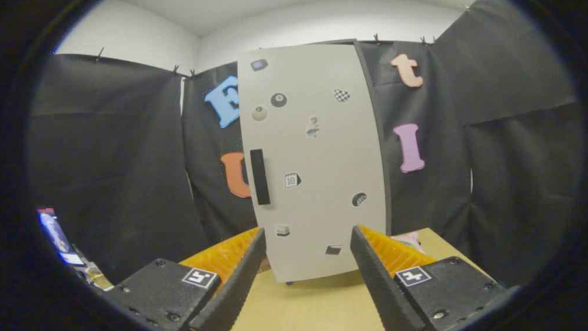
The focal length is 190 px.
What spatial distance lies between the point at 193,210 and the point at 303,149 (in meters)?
1.005

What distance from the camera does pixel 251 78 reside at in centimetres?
42.5

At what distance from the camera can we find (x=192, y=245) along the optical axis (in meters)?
0.975

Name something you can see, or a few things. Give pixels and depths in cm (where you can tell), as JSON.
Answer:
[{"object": "wooden table", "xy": [308, 310]}, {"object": "dark vertical handle", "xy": [259, 176]}, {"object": "tall pale shoe cabinet", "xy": [311, 164], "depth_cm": 44.9}]

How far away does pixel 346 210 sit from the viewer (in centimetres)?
46.2

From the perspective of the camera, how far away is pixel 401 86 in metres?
0.861

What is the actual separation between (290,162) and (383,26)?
1389 mm

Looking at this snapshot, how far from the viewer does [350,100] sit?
0.449m

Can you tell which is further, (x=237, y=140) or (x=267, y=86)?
(x=237, y=140)

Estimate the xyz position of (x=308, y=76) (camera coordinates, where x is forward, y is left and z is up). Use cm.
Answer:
(43.5, -3.7, 26.1)

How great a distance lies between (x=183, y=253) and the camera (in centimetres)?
89.0

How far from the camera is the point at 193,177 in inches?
43.87

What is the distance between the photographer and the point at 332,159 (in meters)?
0.454

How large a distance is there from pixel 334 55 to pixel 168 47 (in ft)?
5.436

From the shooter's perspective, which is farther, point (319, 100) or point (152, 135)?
point (152, 135)

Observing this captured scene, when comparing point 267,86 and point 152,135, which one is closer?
point 267,86

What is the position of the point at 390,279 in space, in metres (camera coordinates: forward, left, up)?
(0.071, -0.050, -0.071)

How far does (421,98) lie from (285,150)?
0.934 meters
